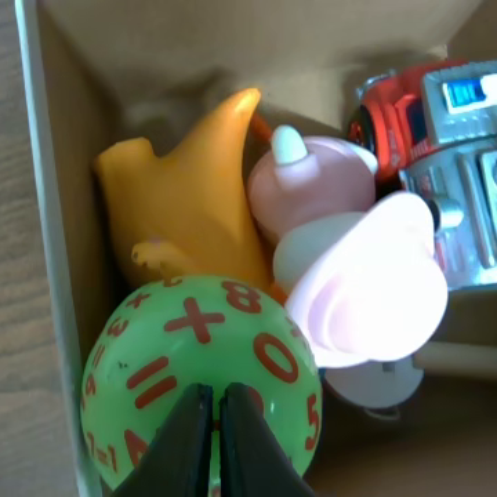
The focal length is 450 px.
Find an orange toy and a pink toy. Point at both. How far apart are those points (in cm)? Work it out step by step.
Orange toy: at (181, 222), depth: about 16.7 cm
Pink toy: at (309, 184), depth: about 17.3 cm
Gap across the image: about 5.1 cm
Depth gap = 17.3 - 16.7 = 0.6 cm
Total distance = sqrt(gap across the image^2 + depth gap^2) = sqrt(5.1^2 + 0.6^2) = 5.1 cm
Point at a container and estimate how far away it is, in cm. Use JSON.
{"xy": [126, 60], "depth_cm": 19.4}
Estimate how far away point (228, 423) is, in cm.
7.5
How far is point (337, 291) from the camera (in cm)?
14.0
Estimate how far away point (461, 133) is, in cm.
15.9
